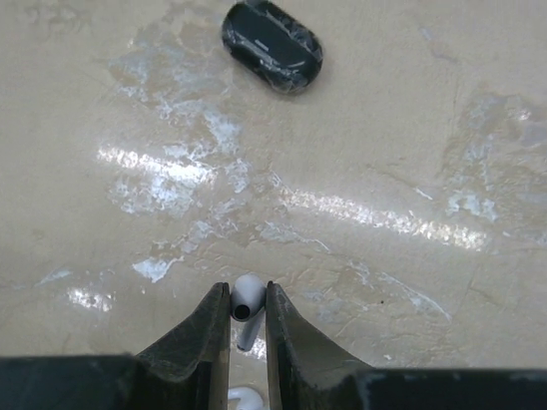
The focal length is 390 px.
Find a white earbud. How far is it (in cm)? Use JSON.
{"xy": [250, 404], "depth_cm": 23.9}
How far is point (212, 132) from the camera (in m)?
0.254
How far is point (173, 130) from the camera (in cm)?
25.8
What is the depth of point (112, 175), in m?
0.262
